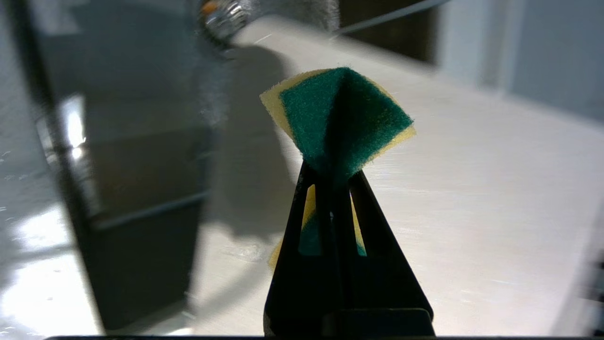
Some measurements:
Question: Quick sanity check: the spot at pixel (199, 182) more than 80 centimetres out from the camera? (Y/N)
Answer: N

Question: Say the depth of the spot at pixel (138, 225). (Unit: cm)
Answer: 42 centimetres

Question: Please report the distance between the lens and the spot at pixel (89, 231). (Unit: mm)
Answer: 385 millimetres

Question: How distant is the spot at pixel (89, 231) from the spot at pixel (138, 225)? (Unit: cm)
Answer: 6 centimetres

